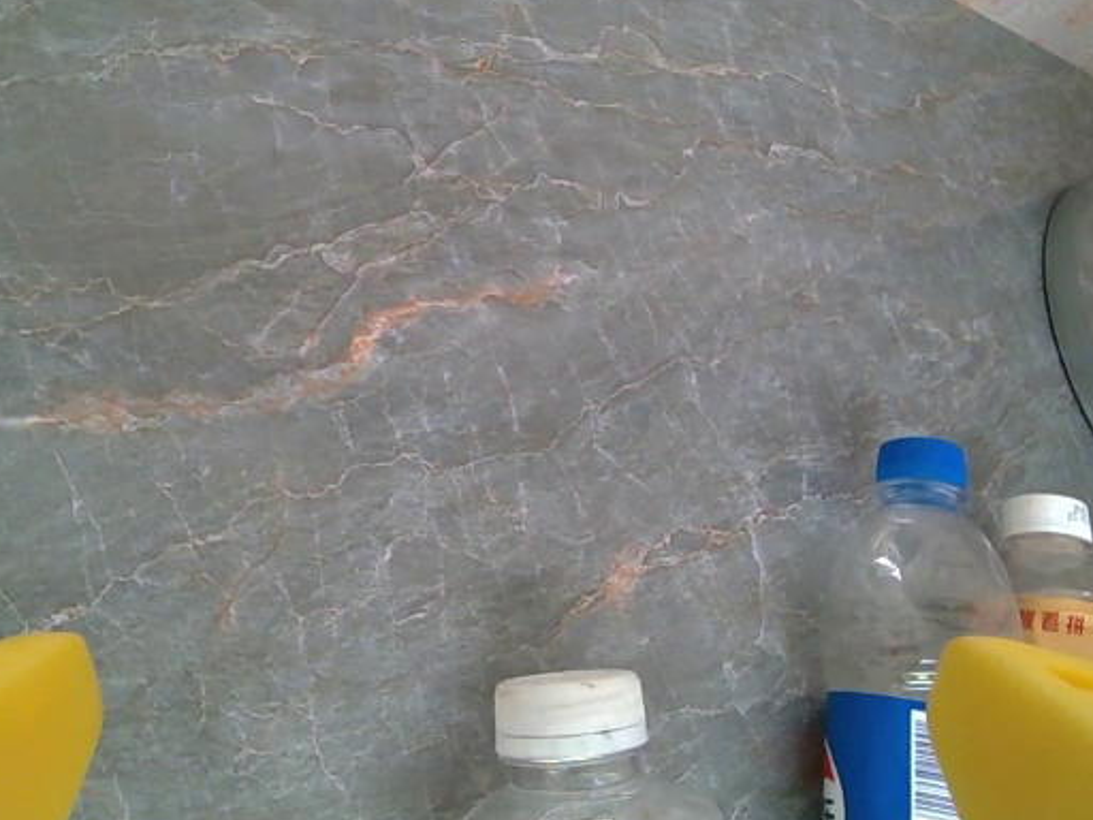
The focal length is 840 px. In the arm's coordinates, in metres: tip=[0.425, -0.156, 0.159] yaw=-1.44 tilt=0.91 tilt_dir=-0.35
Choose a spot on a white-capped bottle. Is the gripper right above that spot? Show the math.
White-capped bottle: at (581, 810)
Where the gripper would land: (229, 661)
Offset right in the image ≈ 0.078 m
Offset up in the image ≈ -0.035 m
Image right, in the arm's axes = (cos(yaw), sin(yaw)) = (cos(-1.44), sin(-1.44)) = (0.130, -0.991)
Image up, in the arm's axes = (-sin(yaw), cos(yaw)) = (0.991, 0.130)
Move = offset right × image right + offset up × image up = 0.078 × (0.130, -0.991) + (-0.035) × (0.991, 0.130) = (-0.025, -0.082) m
Target = tip + move = (0.425, -0.156) + (-0.025, -0.082) = (0.400, -0.238) m
Length of the move = √((-0.025)² + (-0.082)²) = 0.086 m
Lined up (within 0.02 m)? 0.086 ≥ 0.02, so no
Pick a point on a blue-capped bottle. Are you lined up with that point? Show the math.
Blue-capped bottle: at (919, 577)
Where the gripper would land: (229, 661)
Offset right in the image ≈ 0.209 m
Offset up in the image ≈ 0.023 m
Image right, in the arm's axes = (cos(yaw), sin(yaw)) = (cos(-1.44), sin(-1.44)) = (0.130, -0.991)
Image up, in the arm's axes = (-sin(yaw), cos(yaw)) = (0.991, 0.130)
Move = offset right × image right + offset up × image up = 0.209 × (0.130, -0.991) + 0.023 × (0.991, 0.130) = (0.050, -0.204) m
Target = tip + move = (0.425, -0.156) + (0.050, -0.204) = (0.475, -0.360) m
Length of the move = √(0.050² + (-0.204)²) = 0.210 m
Lined up (within 0.02 m)? 0.210 ≥ 0.02, so no
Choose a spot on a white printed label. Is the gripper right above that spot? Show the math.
White printed label: at (931, 801)
Where the gripper would land: (229, 661)
Offset right in the image ≈ 0.194 m
Offset up in the image ≈ -0.042 m
Image right, in the arm's axes = (cos(yaw), sin(yaw)) = (cos(-1.44), sin(-1.44)) = (0.130, -0.991)
Image up, in the arm's axes = (-sin(yaw), cos(yaw)) = (0.991, 0.130)
Move = offset right × image right + offset up × image up = 0.194 × (0.130, -0.991) + (-0.042) × (0.991, 0.130) = (-0.016, -0.198) m
Target = tip + move = (0.425, -0.156) + (-0.016, -0.198) = (0.409, -0.354) m
Length of the move = √((-0.016)² + (-0.198)²) = 0.199 m
Lined up (within 0.02 m)? 0.199 ≥ 0.02, so no
